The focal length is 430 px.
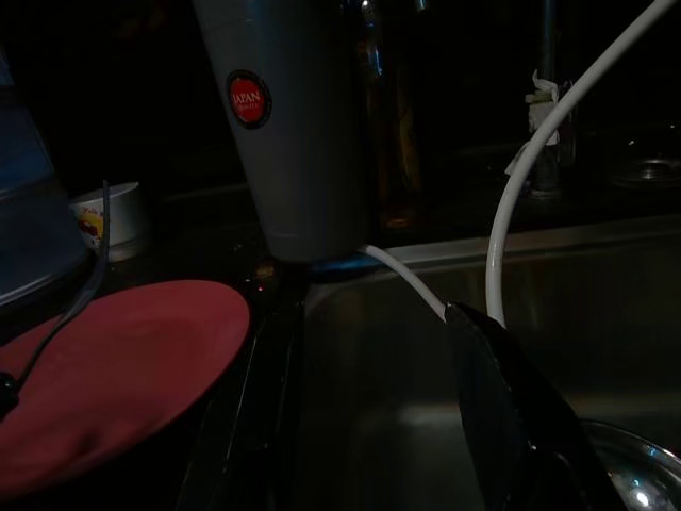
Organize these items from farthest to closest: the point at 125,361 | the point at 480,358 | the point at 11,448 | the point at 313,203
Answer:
the point at 313,203
the point at 125,361
the point at 11,448
the point at 480,358

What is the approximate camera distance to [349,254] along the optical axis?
42.4 centimetres

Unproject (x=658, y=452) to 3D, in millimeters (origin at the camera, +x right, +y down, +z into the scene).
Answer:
(258, 166, 345)

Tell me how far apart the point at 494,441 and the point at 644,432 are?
0.446 meters

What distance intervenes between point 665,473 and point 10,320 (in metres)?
0.599

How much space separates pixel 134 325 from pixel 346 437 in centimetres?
23.0

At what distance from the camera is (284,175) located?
1.236 ft

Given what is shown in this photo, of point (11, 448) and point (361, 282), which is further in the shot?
point (361, 282)

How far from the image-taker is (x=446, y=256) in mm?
425

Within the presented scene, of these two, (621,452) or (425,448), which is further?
(425,448)

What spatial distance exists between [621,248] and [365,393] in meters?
0.282

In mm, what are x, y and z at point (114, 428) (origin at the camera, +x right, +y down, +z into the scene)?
(-128, 101, 236)

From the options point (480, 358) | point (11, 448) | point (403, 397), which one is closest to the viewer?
point (480, 358)

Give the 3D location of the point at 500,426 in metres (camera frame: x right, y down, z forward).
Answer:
(0.028, 0.031, 0.074)

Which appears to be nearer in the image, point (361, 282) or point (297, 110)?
point (297, 110)

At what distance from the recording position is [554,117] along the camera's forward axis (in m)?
0.305

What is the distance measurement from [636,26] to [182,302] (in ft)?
1.256

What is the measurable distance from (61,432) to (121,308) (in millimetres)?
138

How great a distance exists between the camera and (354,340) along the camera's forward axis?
16.24 inches

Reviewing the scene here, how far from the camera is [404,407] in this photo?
464 millimetres

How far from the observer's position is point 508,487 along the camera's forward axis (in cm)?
6.8

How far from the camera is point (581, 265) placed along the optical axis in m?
0.400

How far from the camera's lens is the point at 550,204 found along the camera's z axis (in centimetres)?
43.0
